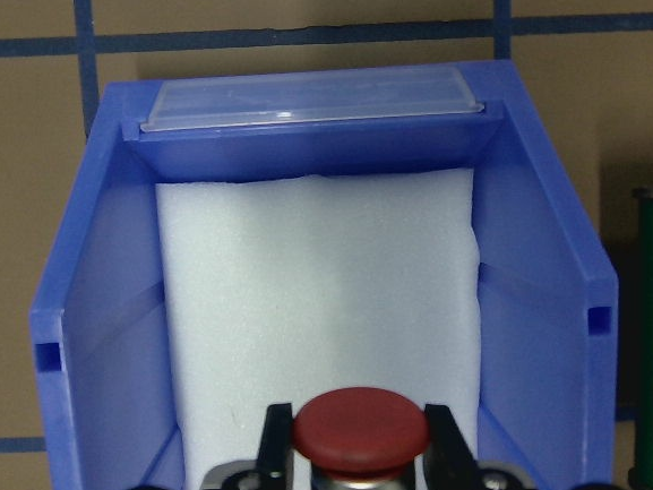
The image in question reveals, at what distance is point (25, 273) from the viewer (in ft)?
1.022

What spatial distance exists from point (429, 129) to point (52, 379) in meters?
0.188

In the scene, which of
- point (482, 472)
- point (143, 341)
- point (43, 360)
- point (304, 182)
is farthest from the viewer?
point (304, 182)

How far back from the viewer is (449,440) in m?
0.134

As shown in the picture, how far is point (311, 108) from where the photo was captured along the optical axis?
24.6 centimetres

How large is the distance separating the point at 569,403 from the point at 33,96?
314 millimetres

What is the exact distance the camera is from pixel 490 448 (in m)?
0.276

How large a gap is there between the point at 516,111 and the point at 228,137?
0.432ft

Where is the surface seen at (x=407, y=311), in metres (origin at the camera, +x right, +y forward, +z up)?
(0.045, 0.289, -0.037)

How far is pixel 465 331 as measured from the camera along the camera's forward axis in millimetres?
290

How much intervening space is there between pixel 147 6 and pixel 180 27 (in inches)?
0.85

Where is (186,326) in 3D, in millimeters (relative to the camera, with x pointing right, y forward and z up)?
(-77, 287, -45)

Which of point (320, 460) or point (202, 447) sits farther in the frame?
point (202, 447)

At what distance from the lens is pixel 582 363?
7.32 inches

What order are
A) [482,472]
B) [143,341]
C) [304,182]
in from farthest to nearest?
[304,182] > [143,341] > [482,472]

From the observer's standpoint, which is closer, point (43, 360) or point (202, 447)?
point (43, 360)

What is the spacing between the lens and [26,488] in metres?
0.326

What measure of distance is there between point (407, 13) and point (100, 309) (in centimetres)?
22.9

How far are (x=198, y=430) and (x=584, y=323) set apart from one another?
0.691ft

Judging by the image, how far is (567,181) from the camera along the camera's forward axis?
0.208m

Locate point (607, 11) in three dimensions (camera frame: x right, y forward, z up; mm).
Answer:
(163, 305, 136)

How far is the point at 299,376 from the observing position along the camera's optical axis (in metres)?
0.291

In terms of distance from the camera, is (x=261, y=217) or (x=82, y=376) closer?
(x=82, y=376)
